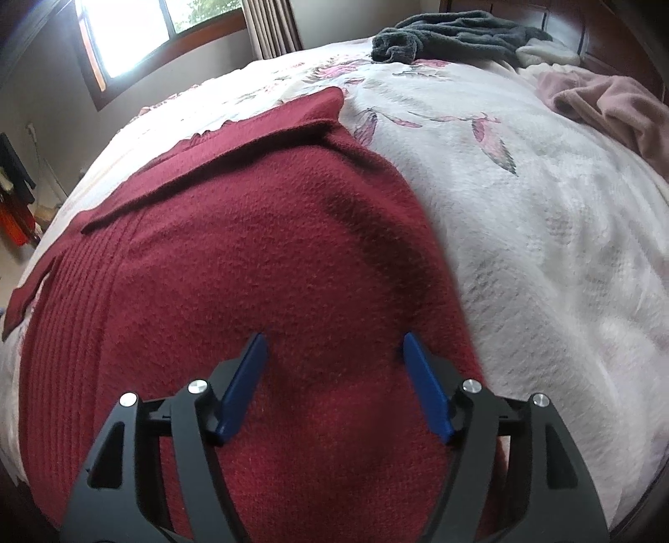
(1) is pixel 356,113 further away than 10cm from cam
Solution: Yep
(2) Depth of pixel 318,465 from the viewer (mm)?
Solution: 79mm
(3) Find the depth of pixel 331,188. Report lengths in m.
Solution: 0.157m
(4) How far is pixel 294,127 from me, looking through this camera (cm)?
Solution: 20.4cm
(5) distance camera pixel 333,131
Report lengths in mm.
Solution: 203mm
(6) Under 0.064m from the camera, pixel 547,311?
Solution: Nope
